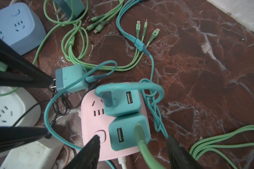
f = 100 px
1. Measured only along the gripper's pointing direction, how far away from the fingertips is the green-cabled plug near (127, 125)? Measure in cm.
0.7
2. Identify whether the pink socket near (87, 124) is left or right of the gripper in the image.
left
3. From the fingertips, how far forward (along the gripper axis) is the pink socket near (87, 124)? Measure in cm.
4.0
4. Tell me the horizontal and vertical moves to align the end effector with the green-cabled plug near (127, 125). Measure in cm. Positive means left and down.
(0.3, -1.0)
